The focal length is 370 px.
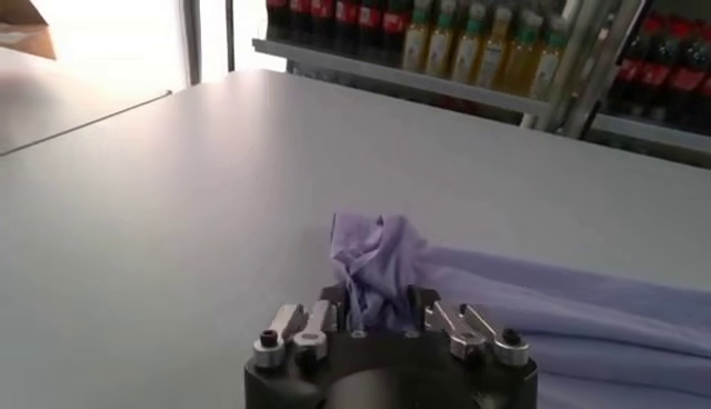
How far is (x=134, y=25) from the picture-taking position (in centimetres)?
181.9

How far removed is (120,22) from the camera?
182.5cm

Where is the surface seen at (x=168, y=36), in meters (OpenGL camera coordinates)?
(-0.959, 0.862, -1.818)

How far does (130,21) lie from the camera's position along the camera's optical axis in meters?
1.811

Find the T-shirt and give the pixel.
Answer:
(376, 258)

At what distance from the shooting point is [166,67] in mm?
1925

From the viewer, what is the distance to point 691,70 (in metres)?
0.850

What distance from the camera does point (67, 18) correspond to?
6.127ft

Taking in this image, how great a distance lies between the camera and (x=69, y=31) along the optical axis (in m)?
1.906

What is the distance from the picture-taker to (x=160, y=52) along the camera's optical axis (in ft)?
6.179
